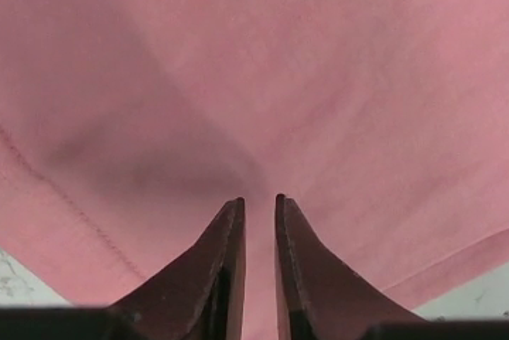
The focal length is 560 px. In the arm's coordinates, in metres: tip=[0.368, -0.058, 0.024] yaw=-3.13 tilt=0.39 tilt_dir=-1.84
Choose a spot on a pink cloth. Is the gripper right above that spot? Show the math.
Pink cloth: pixel (417, 19)
Where the gripper would land: (252, 184)
Error right in the image ≈ 0.043 m
Error up in the image ≈ 0.047 m
Image right, in the arm's axes = (cos(yaw), sin(yaw)) = (cos(-3.13), sin(-3.13)) = (-1.000, -0.012)
Image up, in the arm's axes = (-sin(yaw), cos(yaw)) = (0.012, -1.000)
Move = error right · image right + error up · image up = 0.043 · (-1.000, -0.012) + 0.047 · (0.012, -1.000) = (-0.042, -0.048) m
Goal = tip + move = (0.368, -0.058) + (-0.042, -0.048) = (0.326, -0.106) m
Distance to move = √((-0.042)² + (-0.048)²) = 0.064 m
Lined up (within 0.02 m)? 0.064 ≥ 0.02, so no
